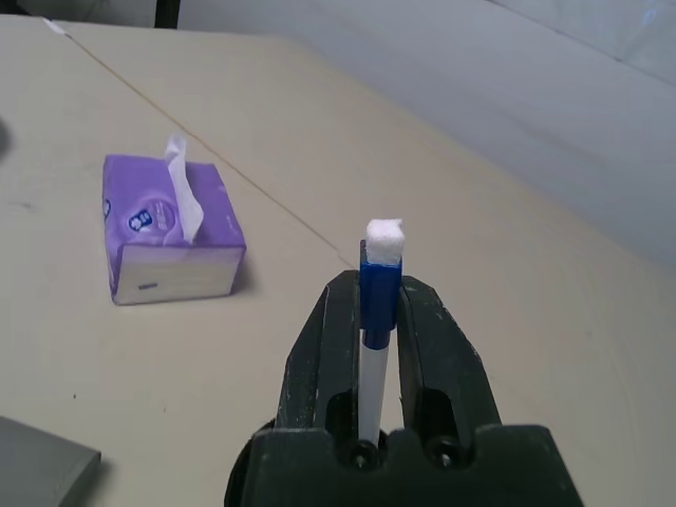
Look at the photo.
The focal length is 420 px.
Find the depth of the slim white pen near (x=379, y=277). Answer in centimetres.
12.2 centimetres

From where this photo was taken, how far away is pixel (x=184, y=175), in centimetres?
33.6 centimetres

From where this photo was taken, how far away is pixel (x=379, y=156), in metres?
0.761 metres

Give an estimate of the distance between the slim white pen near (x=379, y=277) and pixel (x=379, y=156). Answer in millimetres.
668 millimetres

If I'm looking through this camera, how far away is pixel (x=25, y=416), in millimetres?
237 millimetres

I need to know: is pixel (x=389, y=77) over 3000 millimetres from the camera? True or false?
False

